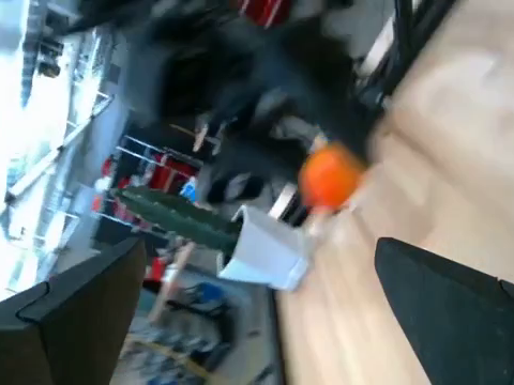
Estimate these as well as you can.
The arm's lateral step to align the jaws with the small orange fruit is 3.8 centimeters right.
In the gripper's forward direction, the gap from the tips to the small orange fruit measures 6.5 centimeters.
